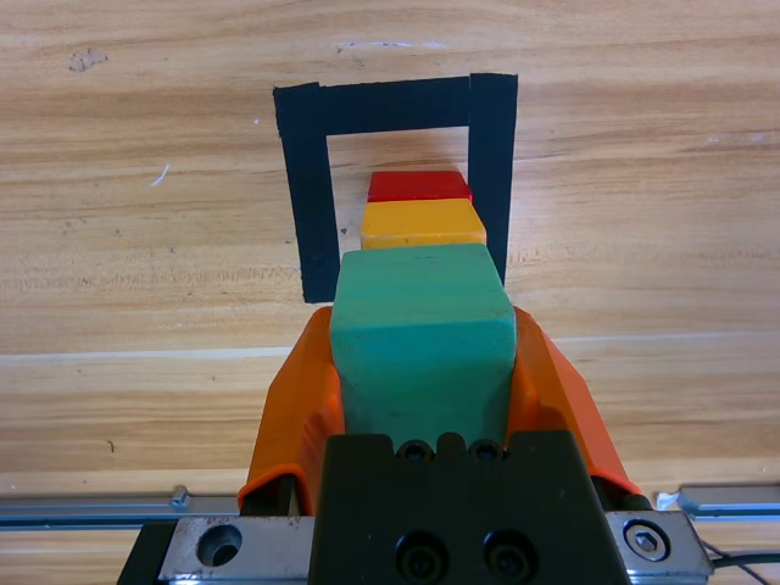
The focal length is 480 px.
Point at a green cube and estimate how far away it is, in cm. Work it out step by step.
Pixel: (421, 343)
Edge pixels: (332, 351), (516, 342)
Span in pixels = √((516 − 332)² + (351 − 342)²) = 184 px
True span ≈ 4.4 cm
Depth = focal length × true span ÷ span in pixels = 480 × 4.4 ÷ 184 = 11.5 cm
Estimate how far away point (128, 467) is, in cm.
30.8
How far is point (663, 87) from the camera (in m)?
0.20
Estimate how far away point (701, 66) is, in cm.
19.4
